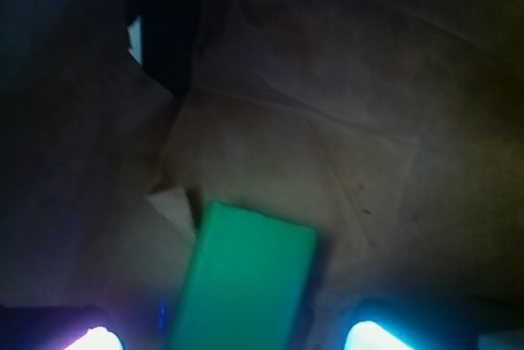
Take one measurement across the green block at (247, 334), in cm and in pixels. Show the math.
True size ≈ 2.8 cm
Edge pixels: (177, 314), (286, 345)
Apparent size = √((286 − 177)² + (345 − 314)²) = 113 px
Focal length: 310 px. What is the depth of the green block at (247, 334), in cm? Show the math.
Depth = focal length × true size / apparent size = 310 × 2.8 / 113 = 7.7 cm
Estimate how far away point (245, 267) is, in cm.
7.8
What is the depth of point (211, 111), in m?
0.10
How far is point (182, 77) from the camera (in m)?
0.10
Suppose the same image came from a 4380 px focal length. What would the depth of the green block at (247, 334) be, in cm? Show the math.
Depth = focal length × true size / apparent size = 4380 × 2.8 / 113 = 108.5 cm
